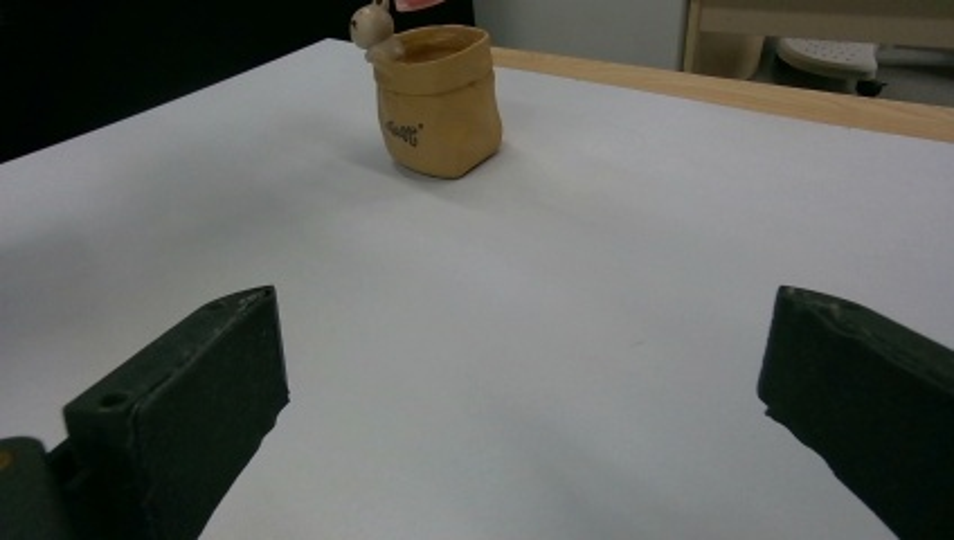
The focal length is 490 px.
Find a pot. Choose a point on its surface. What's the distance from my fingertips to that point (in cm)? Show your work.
Where the fingertips would meet: pixel (514, 307), depth ≈ 11.2 cm
Pot: pixel (439, 102), depth ≈ 28.9 cm
Forward = object depth - fingertip depth = 28.9 - 11.2 = 17.7 cm
Right of the fingertips ≈ -3.0 cm
Down from the fingertips ≈ -10.8 cm
Distance = √(forward² + right² + down²) = √(17.7² + (-3.0)² + (-10.8)²) = 21.0 cm
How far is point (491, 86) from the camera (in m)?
0.305
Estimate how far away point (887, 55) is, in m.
1.567
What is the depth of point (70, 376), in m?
0.235
